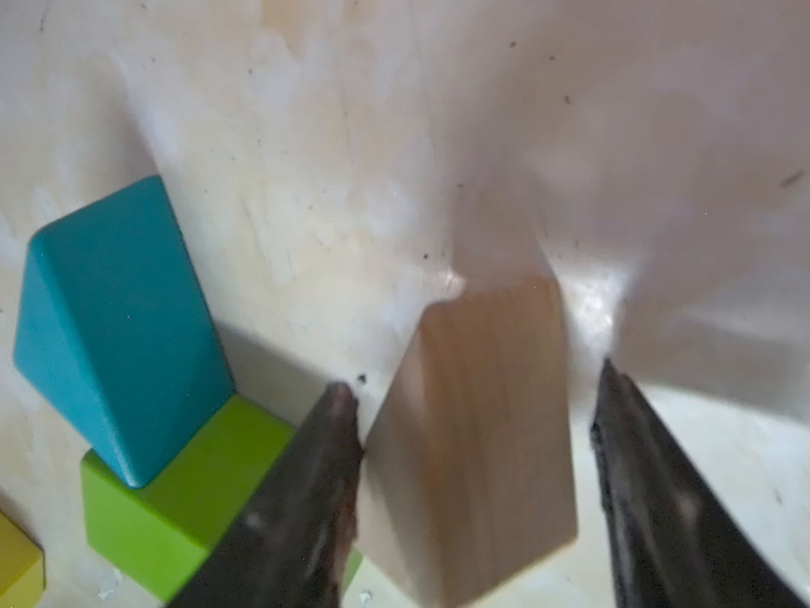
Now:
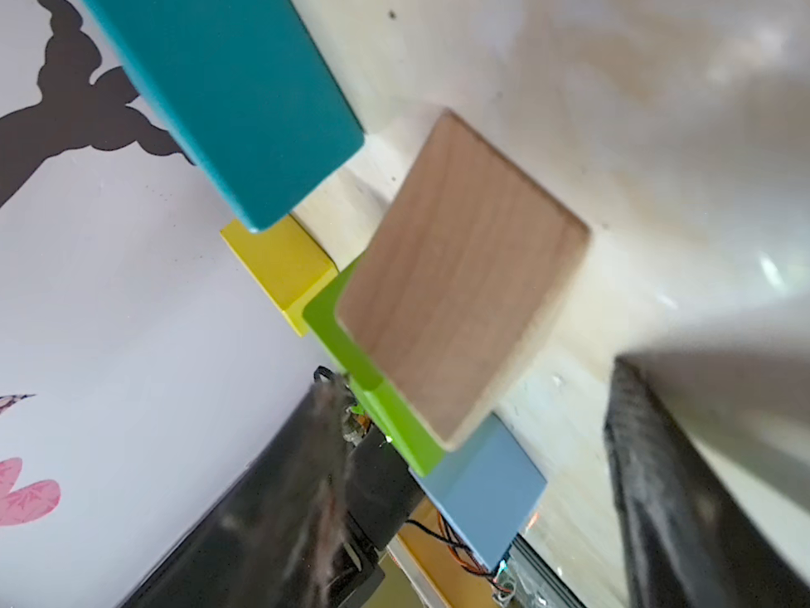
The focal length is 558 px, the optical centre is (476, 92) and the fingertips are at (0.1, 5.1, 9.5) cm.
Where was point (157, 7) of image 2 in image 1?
[102, 289]
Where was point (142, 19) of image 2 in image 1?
[88, 300]
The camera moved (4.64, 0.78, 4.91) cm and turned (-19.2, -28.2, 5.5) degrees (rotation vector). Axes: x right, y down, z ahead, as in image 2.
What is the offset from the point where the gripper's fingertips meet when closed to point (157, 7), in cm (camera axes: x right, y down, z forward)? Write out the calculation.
Match in image 1: (102, 289)
Lens distortion: small
Corrected for the turn = (102, 289) rotated by (19.2, 28.2, -5.5) degrees = (440, 92)
Parallax in x = 440 - 157 = 283 px
Pixels from centre = 440 - 476 = -36 px
Depth = (focal length · move right - pixels from centre · move ahead) / parallax = (558 · 4.64 - (-36) · 4.91) / 283 = (2589.12 - (-176.76)) / 283 = 2765.88 / 283 = 9.8 cm
Right of the camera = (x - centre x) · depth / focal length = (157 - 476) · 9.8 / 558 = -5.6 cm
Down from the camera = (y - centre y) · depth / focal length = (7 - 92) · 9.8 / 558 = -1.5 cm
From the fingertips = (right, down, depth) - fingertips = (-5.6, -1.5, 9.8) - (0.1, 5.1, 9.5) = (-5.7, -6.6, 0.3) cm
If I closed now, would that point be between the fingertips? no
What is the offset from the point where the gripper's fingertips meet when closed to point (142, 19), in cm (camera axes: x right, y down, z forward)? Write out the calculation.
Match in image 1: (88, 300)
Lens distortion: small
Corrected for the turn = (88, 300) rotated by (19.2, 28.2, -5.5) degrees = (432, 101)
Parallax in x = 432 - 142 = 290 px
Pixels from centre = 432 - 476 = -44 px
Depth = (focal length · move right - pixels from centre · move ahead) / parallax = (558 · 4.64 - (-44) · 4.91) / 290 = (2589.12 - (-216.04)) / 290 = 2805.16 / 290 = 9.7 cm
Right of the camera = (x - centre x) · depth / focal length = (142 - 476) · 9.7 / 558 = -5.8 cm
Down from the camera = (y - centre y) · depth / focal length = (19 - 92) · 9.7 / 558 = -1.3 cm
From the fingertips = (right, down, depth) - fingertips = (-5.8, -1.3, 9.7) - (0.1, 5.1, 9.5) = (-5.9, -6.4, 0.2) cm
If I closed now, would that point be between the fingertips? no
